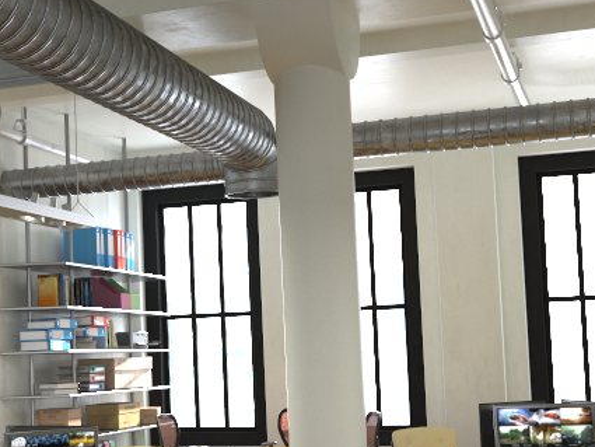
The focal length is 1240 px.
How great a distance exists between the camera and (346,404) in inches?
329

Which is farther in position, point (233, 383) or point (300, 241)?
point (233, 383)

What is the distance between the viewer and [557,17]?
1060cm

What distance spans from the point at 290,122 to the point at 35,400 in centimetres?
577

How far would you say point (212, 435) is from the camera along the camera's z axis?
15.5 m

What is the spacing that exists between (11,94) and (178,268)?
389 inches

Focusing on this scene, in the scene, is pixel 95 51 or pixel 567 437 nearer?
pixel 95 51

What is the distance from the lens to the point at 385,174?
1533 centimetres

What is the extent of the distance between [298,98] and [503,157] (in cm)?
669

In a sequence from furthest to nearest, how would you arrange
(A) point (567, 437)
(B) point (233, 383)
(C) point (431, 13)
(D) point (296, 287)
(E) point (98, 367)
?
(B) point (233, 383), (E) point (98, 367), (A) point (567, 437), (C) point (431, 13), (D) point (296, 287)

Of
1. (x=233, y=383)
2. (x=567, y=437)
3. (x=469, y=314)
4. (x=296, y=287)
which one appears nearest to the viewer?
(x=296, y=287)

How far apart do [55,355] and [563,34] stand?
6.34m

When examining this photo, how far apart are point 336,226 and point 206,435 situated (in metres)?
7.68

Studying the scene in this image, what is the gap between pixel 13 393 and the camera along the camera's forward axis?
491 inches

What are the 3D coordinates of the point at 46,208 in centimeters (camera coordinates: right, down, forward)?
(-192, -12, 940)

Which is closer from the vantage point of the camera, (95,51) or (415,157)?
(95,51)

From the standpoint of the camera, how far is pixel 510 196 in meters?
14.8

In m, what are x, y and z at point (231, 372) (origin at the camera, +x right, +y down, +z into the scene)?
(-1.13, 2.55, 21.32)

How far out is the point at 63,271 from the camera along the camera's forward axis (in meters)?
13.2

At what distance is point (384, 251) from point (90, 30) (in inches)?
609

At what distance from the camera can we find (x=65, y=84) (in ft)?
23.0

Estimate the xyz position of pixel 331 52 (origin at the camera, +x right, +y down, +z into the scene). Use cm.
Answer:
(21, -113, 846)

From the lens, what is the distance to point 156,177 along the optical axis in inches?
478
